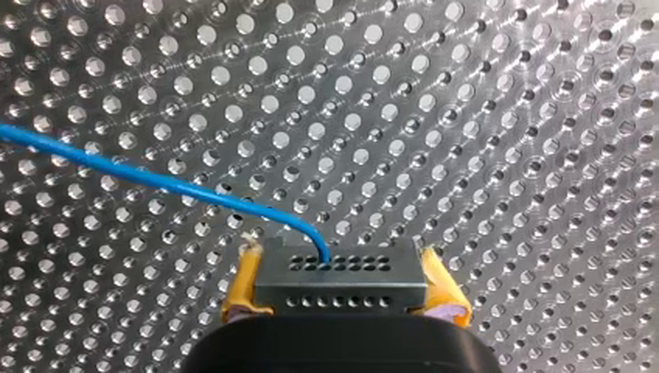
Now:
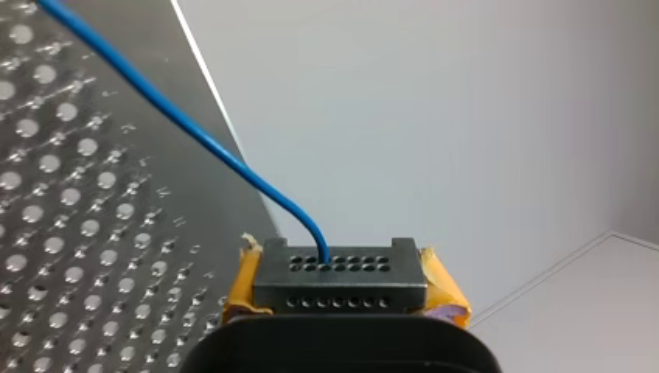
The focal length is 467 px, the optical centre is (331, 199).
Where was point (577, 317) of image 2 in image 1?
out of view
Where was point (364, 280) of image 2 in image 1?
moved
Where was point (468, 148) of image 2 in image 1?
out of view
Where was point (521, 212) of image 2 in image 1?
out of view
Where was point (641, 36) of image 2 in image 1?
out of view
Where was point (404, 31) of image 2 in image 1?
out of view
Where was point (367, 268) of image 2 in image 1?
on the gripper
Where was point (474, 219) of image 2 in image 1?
out of view
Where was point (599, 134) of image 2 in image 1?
out of view
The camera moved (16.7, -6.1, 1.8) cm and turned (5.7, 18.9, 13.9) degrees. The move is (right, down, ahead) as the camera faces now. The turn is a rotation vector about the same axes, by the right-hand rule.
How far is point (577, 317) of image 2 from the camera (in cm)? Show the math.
Match in image 1: out of view, so can't triangulate
Depth by eye ≈ 118.6 cm
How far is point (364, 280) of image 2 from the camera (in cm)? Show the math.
Match in image 1: it moved, so can't triangulate
Depth by eye ≈ 11.0 cm
